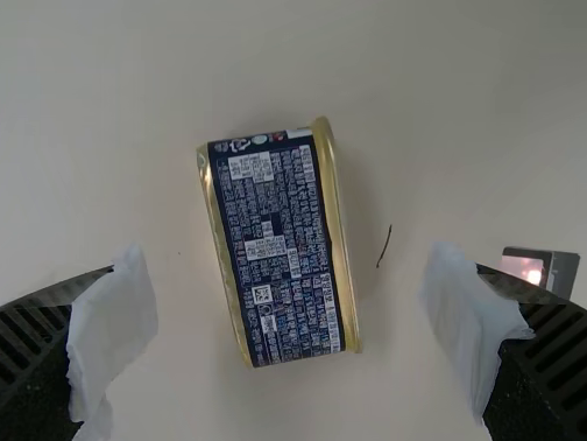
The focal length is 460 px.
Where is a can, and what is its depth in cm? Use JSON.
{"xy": [270, 184], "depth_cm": 17.3}
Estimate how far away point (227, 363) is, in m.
0.239
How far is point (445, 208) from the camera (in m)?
0.243
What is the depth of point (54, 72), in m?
0.193
